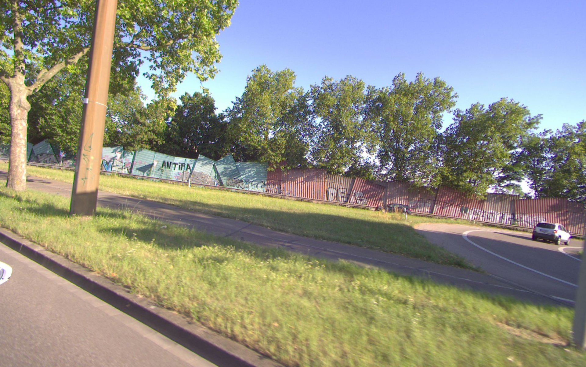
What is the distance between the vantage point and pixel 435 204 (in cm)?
4234

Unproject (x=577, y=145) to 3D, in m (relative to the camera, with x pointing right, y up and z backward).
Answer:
(35.78, 5.57, -38.03)

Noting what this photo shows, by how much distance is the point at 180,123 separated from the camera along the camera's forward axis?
49.7 metres

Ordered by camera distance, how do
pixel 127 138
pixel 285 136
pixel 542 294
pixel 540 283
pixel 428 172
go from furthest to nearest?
pixel 127 138
pixel 285 136
pixel 428 172
pixel 540 283
pixel 542 294

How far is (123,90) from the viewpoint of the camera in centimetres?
1556

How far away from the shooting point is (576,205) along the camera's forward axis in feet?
135

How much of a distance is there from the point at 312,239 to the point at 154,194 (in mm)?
11873

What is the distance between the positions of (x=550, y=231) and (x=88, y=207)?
105 feet

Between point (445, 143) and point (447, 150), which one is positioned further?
point (447, 150)

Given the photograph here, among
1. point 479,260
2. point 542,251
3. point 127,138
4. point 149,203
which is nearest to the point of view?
point 479,260

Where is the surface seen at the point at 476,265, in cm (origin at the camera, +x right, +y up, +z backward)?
(574, -225, -948)

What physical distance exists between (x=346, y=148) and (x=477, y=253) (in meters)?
29.6

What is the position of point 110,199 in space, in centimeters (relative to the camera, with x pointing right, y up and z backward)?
(-846, -33, -1387)

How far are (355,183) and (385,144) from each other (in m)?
6.73

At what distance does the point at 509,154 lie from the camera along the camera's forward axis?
39.6 meters

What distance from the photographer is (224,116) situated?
44167 mm

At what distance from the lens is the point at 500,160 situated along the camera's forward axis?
39514 millimetres

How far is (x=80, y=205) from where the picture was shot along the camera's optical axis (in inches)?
276

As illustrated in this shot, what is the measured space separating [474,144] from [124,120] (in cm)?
5127

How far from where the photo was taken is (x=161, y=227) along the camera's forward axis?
7760mm

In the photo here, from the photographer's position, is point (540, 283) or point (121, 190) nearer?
point (540, 283)

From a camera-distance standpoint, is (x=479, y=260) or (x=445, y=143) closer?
(x=479, y=260)

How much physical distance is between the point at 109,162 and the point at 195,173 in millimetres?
13728
